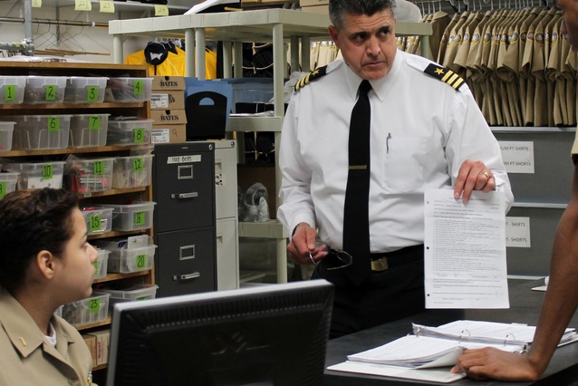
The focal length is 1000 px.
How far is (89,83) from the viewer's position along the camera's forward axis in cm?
425

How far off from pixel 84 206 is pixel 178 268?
582mm

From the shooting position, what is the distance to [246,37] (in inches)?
216

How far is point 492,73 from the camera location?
20.2ft

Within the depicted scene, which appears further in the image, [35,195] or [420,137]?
[420,137]

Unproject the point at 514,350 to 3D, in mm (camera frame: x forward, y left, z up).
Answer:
(1952, -443, -310)

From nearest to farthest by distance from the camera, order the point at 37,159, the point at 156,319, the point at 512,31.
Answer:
1. the point at 156,319
2. the point at 37,159
3. the point at 512,31

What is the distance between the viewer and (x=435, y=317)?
2.40m

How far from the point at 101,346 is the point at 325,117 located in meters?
2.02

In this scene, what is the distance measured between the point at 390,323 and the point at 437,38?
4362 millimetres

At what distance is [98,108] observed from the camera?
4.46m

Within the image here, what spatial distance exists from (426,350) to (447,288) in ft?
0.78

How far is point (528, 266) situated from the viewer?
239 inches

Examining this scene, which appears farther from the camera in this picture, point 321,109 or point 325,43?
point 325,43

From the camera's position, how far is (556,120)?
5.85m

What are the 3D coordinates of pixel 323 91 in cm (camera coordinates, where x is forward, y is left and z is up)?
(279, -10, 29)

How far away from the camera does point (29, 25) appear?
275 inches

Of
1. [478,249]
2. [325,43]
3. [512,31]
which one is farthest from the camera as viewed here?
[325,43]

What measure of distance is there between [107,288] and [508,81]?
9.56 feet

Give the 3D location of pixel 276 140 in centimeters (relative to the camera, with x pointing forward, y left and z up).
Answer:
(479, 6, 25)

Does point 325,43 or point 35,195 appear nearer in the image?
point 35,195

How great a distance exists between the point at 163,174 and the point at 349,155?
2.08 m

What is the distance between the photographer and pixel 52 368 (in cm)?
197
